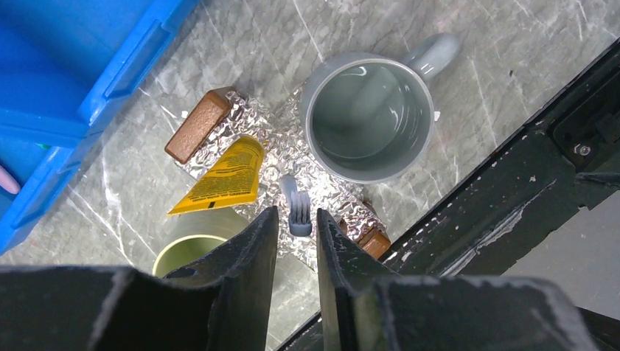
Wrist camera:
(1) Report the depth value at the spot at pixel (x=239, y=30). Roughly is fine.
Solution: 28 centimetres
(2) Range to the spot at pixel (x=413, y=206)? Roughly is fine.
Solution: 34 centimetres
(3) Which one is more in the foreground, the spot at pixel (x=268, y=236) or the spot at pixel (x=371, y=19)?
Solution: the spot at pixel (x=268, y=236)
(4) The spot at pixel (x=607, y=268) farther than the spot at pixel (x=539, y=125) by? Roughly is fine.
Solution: 5 centimetres
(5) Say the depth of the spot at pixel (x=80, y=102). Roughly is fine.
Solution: 27 centimetres
